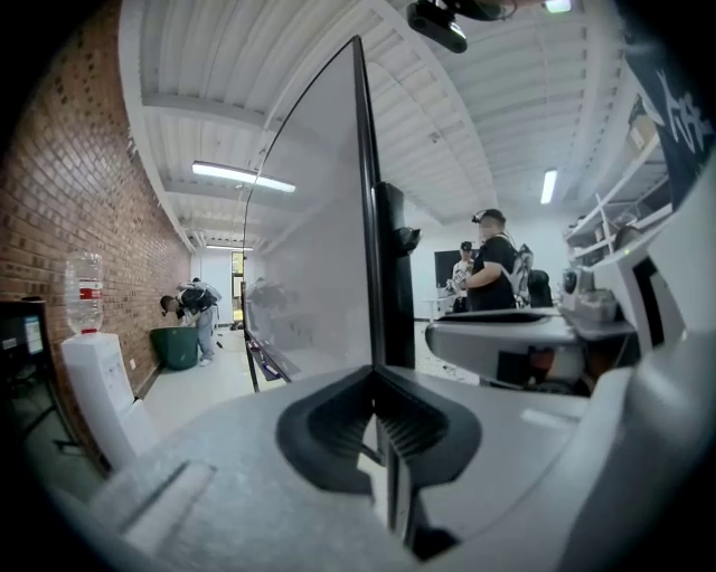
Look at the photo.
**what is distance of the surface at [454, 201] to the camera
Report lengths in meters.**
approximately 2.813 m

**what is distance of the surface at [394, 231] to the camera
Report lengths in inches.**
approximately 5.1 in

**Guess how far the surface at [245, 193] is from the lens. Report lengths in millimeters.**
approximately 2084 mm

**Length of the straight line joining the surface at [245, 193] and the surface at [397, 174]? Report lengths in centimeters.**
approximately 228.0 cm

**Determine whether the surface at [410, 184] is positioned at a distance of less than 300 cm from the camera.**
yes

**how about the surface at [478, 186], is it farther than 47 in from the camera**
yes

